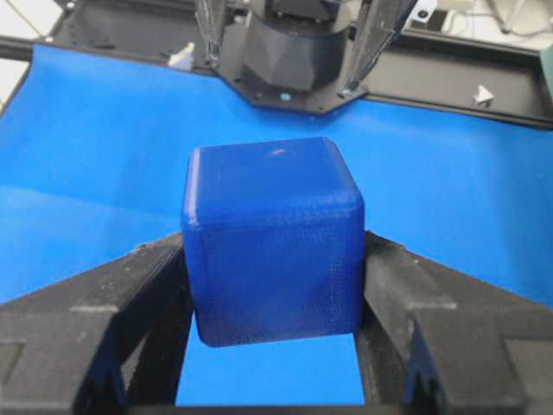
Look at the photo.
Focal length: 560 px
[request] between the spot at x=87, y=86 and the spot at x=297, y=280 which is further from camera
Tell me briefly.
[reply] It would be the spot at x=87, y=86.
[request] between the block at x=272, y=238 and the spot at x=363, y=180 which is further from camera
Tell me briefly.
[reply] It would be the spot at x=363, y=180.
[request] between the spot at x=421, y=122 and the spot at x=164, y=188 which is further from camera
Tell me briefly.
[reply] It would be the spot at x=421, y=122.
[request] between the spot at x=233, y=351 and the spot at x=186, y=264 which is further from camera
Tell me briefly.
[reply] It would be the spot at x=233, y=351.
[request] I want to know how far the block at x=272, y=238 is from the spot at x=421, y=122. Tell me briefly.
[reply] My estimate is 59.7 centimeters.
[request] Please determine how far apart the spot at x=363, y=180 and the spot at x=297, y=280 are. Tell me briefly.
[reply] I'd say 49.6 centimeters.
